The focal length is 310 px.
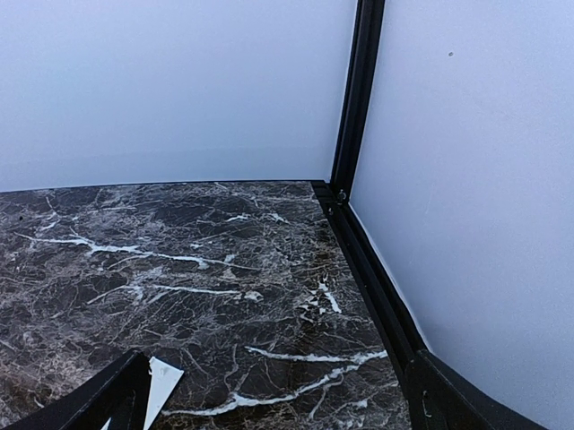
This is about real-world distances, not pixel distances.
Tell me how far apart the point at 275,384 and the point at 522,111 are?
274 mm

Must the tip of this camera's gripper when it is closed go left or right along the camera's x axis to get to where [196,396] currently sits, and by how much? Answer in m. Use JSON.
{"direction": "left", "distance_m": 0.059}

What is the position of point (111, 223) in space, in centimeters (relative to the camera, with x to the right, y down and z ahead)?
(-20.8, 1.0, 34.5)

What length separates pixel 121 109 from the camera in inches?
15.49

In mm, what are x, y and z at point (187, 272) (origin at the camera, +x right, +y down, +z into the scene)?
(-90, 57, 293)

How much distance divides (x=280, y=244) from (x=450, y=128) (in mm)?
218

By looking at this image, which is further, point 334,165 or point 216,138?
point 334,165

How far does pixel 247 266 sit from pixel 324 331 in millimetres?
105

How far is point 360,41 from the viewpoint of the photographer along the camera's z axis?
37.5 centimetres

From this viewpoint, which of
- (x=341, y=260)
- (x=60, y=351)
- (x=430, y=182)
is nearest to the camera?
(x=60, y=351)

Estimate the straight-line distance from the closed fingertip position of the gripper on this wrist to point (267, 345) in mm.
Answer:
151

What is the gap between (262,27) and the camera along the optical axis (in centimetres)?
36.6

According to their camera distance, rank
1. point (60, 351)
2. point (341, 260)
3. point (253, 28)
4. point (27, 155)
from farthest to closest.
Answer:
point (27, 155) → point (253, 28) → point (341, 260) → point (60, 351)

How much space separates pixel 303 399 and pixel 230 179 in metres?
0.363

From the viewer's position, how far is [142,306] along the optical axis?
0.251 metres

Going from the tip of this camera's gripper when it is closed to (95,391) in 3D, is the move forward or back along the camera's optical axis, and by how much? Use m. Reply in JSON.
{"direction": "back", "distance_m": 0.032}

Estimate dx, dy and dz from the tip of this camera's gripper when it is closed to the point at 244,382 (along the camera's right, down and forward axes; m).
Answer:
(-0.026, 0.072, 0.111)

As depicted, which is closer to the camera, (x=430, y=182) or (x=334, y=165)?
(x=430, y=182)

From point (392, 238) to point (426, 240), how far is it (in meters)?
0.069

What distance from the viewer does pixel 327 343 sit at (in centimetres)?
24.0

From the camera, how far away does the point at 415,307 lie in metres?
0.302

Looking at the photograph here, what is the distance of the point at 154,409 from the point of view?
0.571ft

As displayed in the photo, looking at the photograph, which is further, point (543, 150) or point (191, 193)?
point (191, 193)

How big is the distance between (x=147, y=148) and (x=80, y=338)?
0.306 meters

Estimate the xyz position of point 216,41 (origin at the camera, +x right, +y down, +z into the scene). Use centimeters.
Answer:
(-8.4, -23.7, 36.8)

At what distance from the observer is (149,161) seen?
44.6 cm

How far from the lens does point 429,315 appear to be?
0.913 feet
